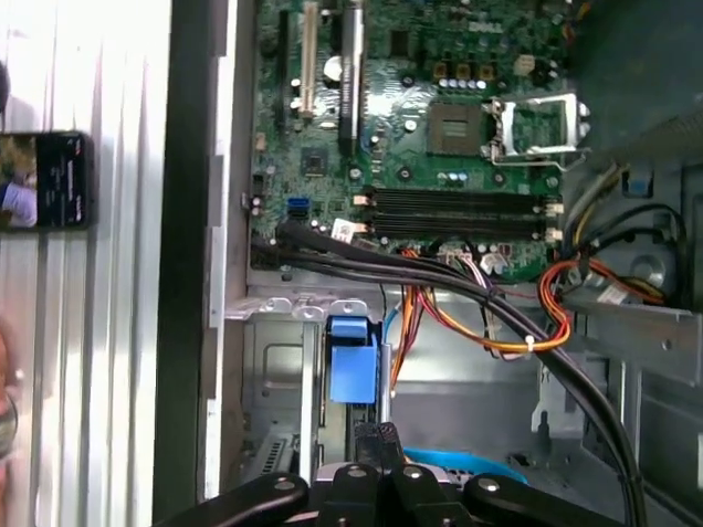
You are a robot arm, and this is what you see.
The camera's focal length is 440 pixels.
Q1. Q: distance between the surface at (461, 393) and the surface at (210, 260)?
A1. Around 25.3 centimetres.

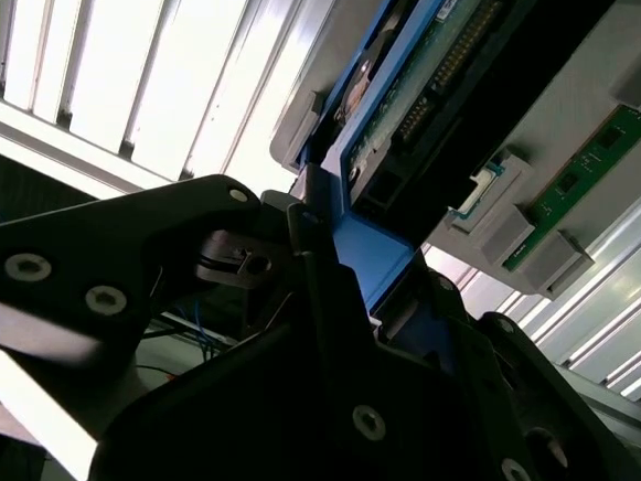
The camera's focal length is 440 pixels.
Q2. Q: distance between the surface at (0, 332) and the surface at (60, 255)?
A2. Around 1.4 centimetres.

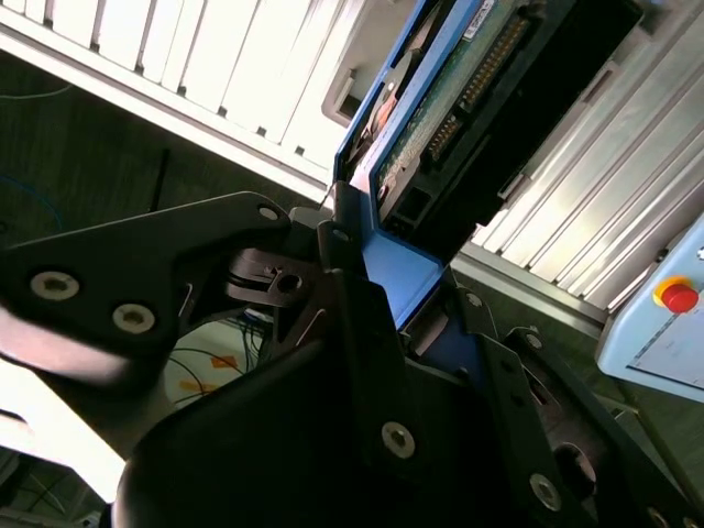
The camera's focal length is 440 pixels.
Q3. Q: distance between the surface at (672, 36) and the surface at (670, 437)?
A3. Around 203.5 centimetres.

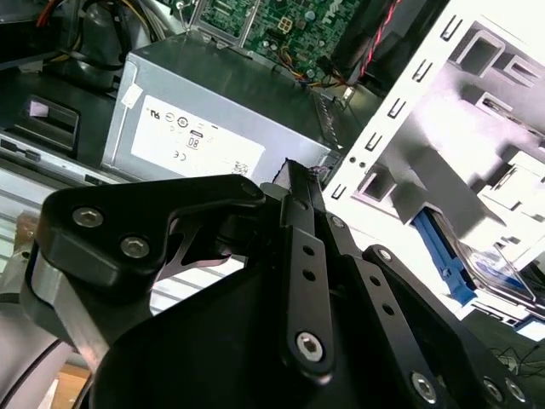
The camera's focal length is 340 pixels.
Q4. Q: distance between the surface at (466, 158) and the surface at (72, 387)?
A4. Around 93.4 centimetres.

